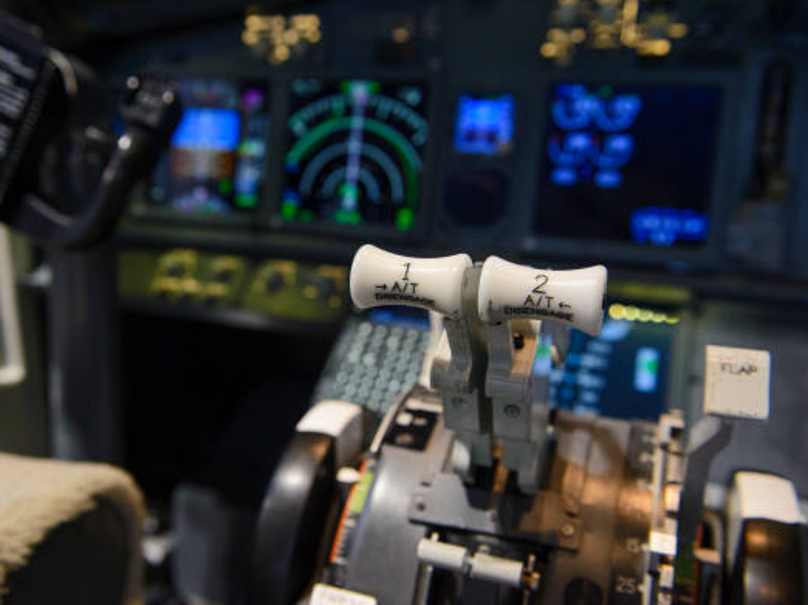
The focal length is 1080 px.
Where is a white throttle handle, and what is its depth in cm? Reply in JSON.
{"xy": [407, 280], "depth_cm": 62.3}
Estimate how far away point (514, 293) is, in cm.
60.1
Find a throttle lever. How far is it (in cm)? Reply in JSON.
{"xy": [542, 294], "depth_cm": 59.7}
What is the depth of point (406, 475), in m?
0.757
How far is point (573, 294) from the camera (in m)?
0.595
